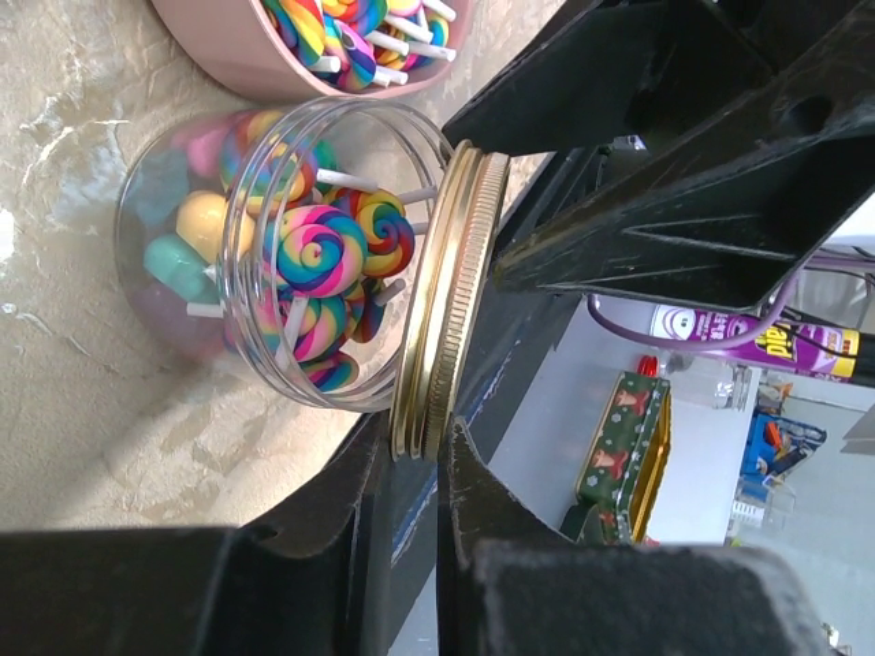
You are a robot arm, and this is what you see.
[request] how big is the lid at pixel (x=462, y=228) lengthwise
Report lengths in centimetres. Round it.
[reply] 7 centimetres.
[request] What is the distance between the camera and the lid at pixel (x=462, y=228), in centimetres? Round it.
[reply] 11 centimetres.
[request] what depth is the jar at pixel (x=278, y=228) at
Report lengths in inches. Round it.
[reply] 5 inches.
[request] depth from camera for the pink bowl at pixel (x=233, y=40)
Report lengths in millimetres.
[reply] 126 millimetres.
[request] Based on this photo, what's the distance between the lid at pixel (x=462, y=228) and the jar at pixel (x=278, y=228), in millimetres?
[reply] 47 millimetres.
